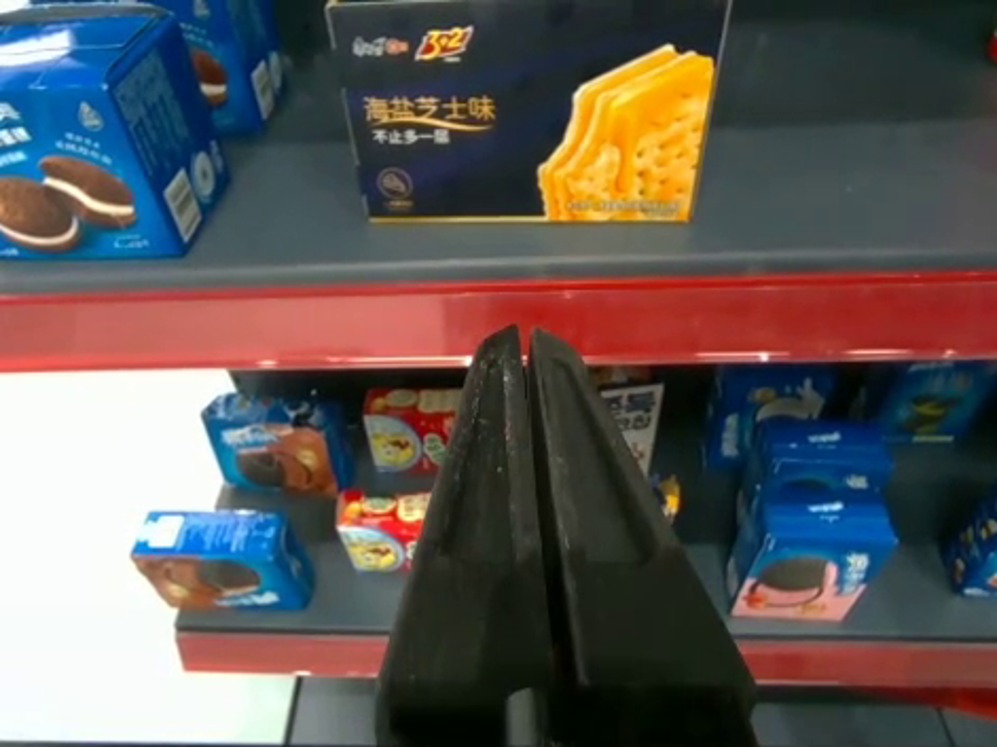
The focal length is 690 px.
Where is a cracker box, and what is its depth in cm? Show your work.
Pixel: (530, 102)
Opposite edges: (348, 111), (708, 111)
Span in the image = 708 − 348 = 360 px
Real span ≈ 12.0 cm
Distance = focal length × real span ÷ span in the image = 690 × 12.0 ÷ 360 = 23.0 cm
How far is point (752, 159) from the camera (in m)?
0.299
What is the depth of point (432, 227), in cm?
25.3
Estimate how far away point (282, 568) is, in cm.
57.7
